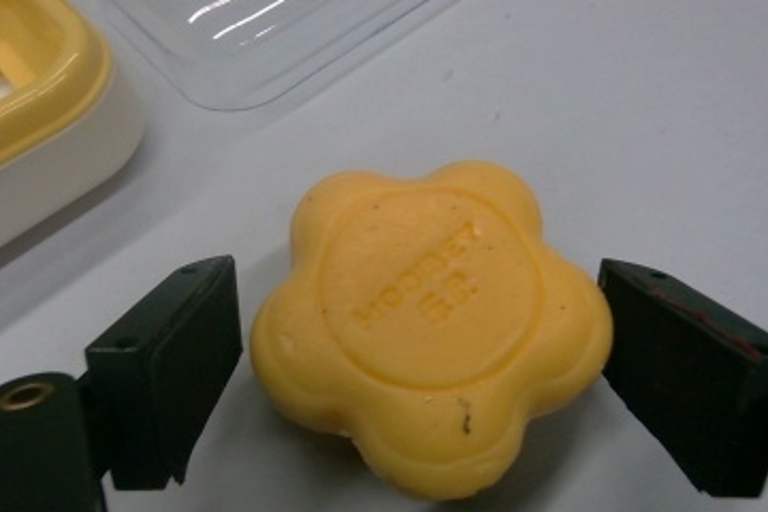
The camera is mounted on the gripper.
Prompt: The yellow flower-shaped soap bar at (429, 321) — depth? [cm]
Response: 7.7 centimeters

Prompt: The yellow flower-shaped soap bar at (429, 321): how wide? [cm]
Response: 5.8 centimeters

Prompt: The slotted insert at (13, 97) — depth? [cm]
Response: 10.0 centimeters

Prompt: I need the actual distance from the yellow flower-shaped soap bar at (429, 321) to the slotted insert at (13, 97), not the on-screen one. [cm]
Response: 10.2 centimeters

